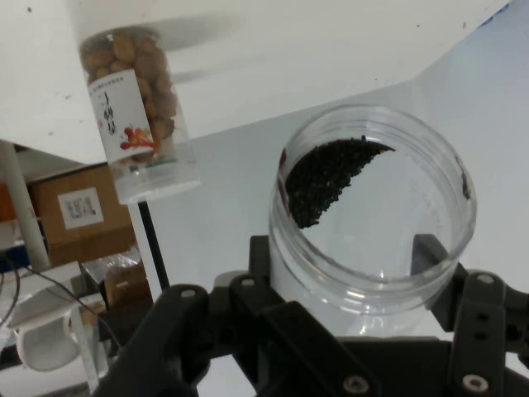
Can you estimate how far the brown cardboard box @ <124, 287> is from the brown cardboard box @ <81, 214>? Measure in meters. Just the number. 0.610
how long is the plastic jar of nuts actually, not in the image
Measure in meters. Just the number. 0.124
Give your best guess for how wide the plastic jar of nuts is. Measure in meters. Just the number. 0.061
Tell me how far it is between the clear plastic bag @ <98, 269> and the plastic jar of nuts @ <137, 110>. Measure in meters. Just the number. 1.213
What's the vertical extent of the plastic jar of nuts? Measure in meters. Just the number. 0.118
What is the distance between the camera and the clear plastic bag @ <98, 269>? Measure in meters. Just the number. 1.472
